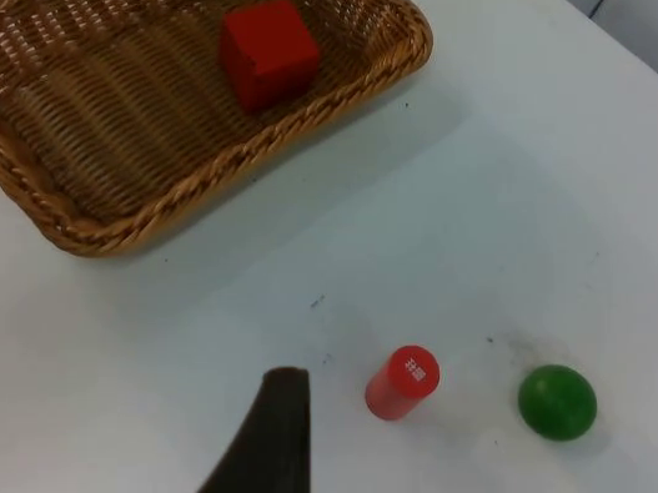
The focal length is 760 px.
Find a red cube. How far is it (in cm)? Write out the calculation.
Location: (267, 46)
Opposite edges: (246, 6), (289, 98)
Size in pixels = √((289 - 246)² + (98 - 6)²) = 102 px
Actual size ≈ 6.6 cm
Depth = focal length · actual size / size in pixels = 760 · 6.6 / 102 = 49.2 cm
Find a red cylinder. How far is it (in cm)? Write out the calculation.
Location: (410, 377)
Opposite edges: (385, 366), (420, 401)
Size in pixels = √((420 - 385)² + (401 - 366)²) = 49 px
Actual size ≈ 2.5 cm
Depth = focal length · actual size / size in pixels = 760 · 2.5 / 49 = 38.8 cm
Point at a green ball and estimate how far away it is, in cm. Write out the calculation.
Location: (556, 398)
Opposite edges: (557, 366), (557, 439)
Size in pixels = 439 - 366 = 73 px
Actual size ≈ 4.1 cm
Depth = focal length · actual size / size in pixels = 760 · 4.1 / 73 = 42.7 cm
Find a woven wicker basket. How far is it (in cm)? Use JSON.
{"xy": [79, 78], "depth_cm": 51.3}
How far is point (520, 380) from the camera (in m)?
0.474
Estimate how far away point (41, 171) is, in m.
0.467
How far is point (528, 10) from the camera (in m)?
0.630
